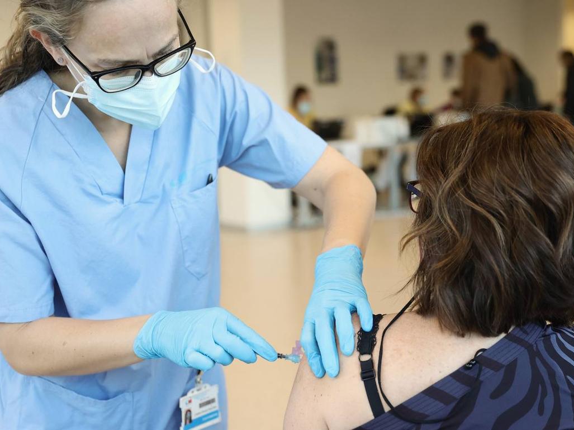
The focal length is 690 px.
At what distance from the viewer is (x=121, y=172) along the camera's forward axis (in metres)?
1.20

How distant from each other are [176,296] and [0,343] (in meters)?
0.30

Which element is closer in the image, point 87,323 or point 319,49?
point 87,323

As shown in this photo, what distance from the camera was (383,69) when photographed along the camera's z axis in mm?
10119

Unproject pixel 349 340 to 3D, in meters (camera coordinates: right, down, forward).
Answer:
(0.09, 0.18, 1.01)

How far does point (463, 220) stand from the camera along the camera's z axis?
94 centimetres

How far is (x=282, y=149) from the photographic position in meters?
1.39

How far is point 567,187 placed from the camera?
909mm

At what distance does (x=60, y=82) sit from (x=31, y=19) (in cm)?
15

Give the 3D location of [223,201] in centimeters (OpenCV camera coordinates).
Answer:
(-59, -12, 648)

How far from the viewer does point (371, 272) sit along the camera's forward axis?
2.97 meters

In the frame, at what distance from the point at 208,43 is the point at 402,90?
4578 millimetres

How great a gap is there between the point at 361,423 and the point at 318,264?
1.15ft

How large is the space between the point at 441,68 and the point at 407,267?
9963 mm

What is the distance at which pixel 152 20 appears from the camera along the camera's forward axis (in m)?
1.03

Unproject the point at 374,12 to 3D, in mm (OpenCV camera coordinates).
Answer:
(1254, -2902, 9884)

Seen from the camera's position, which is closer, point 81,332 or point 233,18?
point 81,332

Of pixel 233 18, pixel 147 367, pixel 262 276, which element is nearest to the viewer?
pixel 147 367

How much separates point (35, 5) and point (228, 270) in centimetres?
368

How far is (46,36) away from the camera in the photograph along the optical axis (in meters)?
1.08

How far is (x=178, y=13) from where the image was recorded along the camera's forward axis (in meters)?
1.16

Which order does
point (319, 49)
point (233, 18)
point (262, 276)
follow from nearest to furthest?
1. point (262, 276)
2. point (233, 18)
3. point (319, 49)

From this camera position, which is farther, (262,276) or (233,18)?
(233,18)
